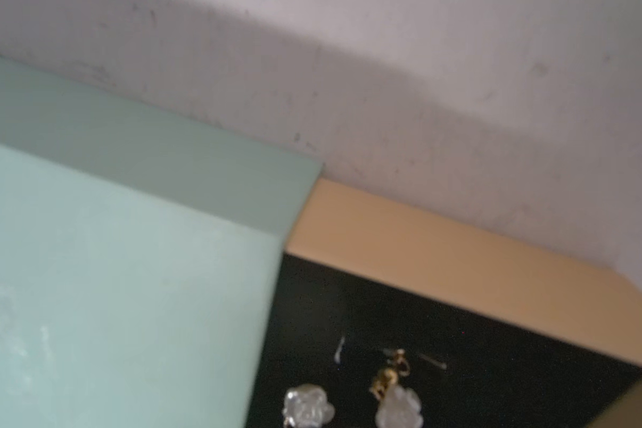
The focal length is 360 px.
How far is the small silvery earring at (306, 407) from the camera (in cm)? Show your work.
True size ≈ 1.2 cm
Opposite edges: (282, 414), (328, 402)
Size in pixels = √((328 − 282)² + (414 − 402)²) = 48 px
Distance = focal length × true size ÷ size in pixels = 360 × 1.2 ÷ 48 = 9.0 cm
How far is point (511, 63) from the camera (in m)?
0.067
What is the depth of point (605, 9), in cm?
6.2
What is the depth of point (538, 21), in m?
0.064
